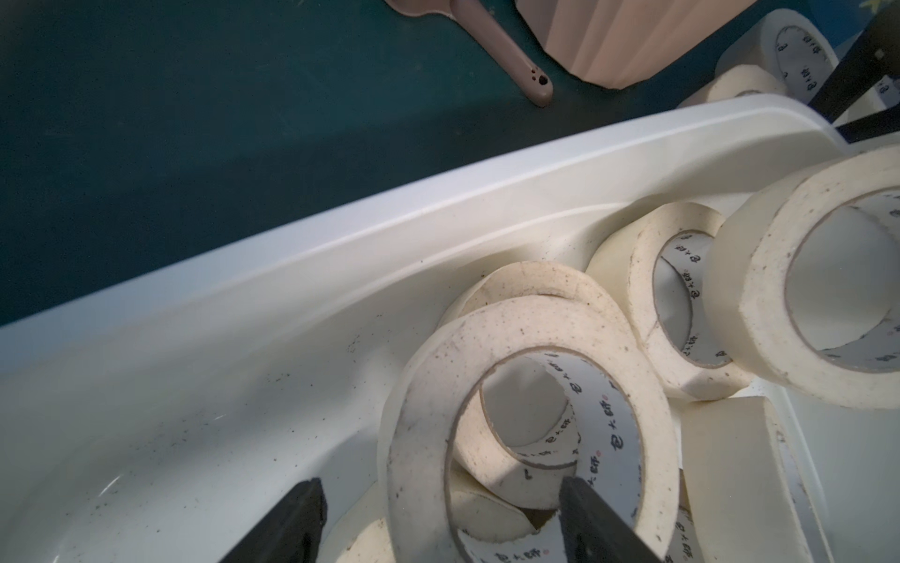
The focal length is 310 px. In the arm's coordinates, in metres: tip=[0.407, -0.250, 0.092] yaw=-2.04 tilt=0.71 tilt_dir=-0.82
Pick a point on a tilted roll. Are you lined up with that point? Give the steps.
Tilted roll: at (424, 420)
Going straight down, the gripper lands at: (446, 472)
Error right in the image ≈ -0.007 m
Error up in the image ≈ 0.014 m
Image right, in the arm's axes = (cos(yaw), sin(yaw)) = (cos(-2.04), sin(-2.04)) = (-0.452, -0.892)
Image up, in the arm's axes = (-sin(yaw), cos(yaw)) = (0.892, -0.452)
Move = error right × image right + error up × image up = -0.007 × (-0.452, -0.892) + 0.014 × (0.892, -0.452) = (0.016, 0.000) m
Goal = tip + move = (0.407, -0.250) + (0.016, 0.000) = (0.423, -0.250) m
Length of the move = √(0.016² + 0.000²) = 0.016 m
Lined up (within 0.02 m)? 0.016 < 0.02, so yes
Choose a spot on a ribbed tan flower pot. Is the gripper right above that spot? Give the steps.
Ribbed tan flower pot: at (623, 38)
Going straight down, the gripper lands at: (446, 472)
Error right in the image ≈ 0.127 m
Error up in the image ≈ 0.217 m
Image right, in the arm's axes = (cos(yaw), sin(yaw)) = (cos(-2.04), sin(-2.04)) = (-0.452, -0.892)
Image up, in the arm's axes = (-sin(yaw), cos(yaw)) = (0.892, -0.452)
Move = error right × image right + error up × image up = 0.127 × (-0.452, -0.892) + 0.217 × (0.892, -0.452) = (0.136, -0.211) m
Goal = tip + move = (0.407, -0.250) + (0.136, -0.211) = (0.543, -0.461) m
Length of the move = √(0.136² + (-0.211)²) = 0.251 m
Lined up (within 0.02 m)? 0.251 ≥ 0.02, so no
